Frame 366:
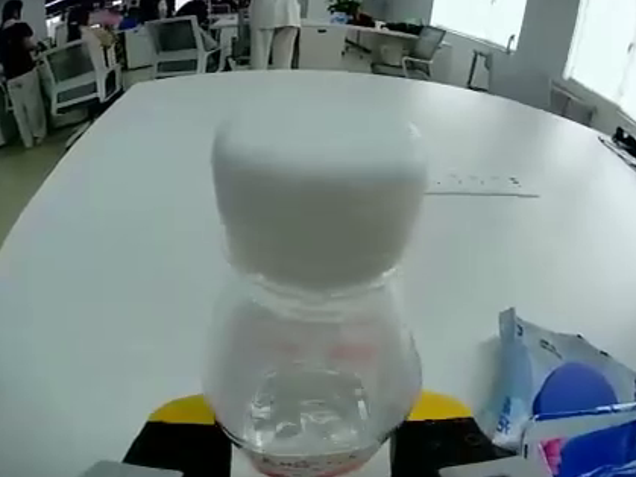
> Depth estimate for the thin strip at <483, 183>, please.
approximately 16.0 inches
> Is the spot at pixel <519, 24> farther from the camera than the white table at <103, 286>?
yes
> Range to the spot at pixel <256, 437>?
approximately 2.7 inches
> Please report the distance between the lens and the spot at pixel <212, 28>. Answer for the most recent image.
approximately 87.5 inches
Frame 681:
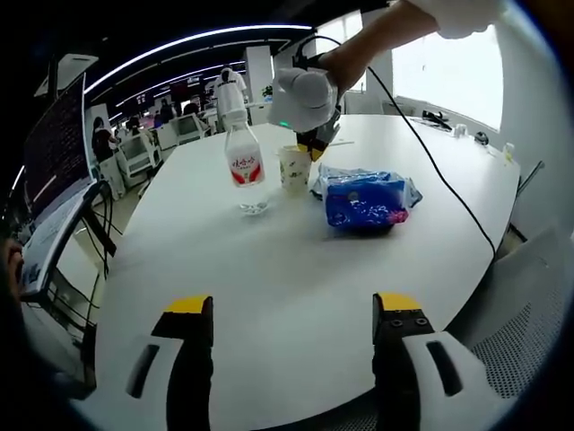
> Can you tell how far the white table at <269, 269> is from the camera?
approximately 9.2 inches
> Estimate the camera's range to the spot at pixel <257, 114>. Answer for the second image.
approximately 113.9 inches
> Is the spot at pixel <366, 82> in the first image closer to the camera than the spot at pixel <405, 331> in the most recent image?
no
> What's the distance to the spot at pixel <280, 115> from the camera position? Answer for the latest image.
approximately 7.4 inches
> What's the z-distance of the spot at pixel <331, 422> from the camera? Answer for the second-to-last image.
approximately 2.8 inches
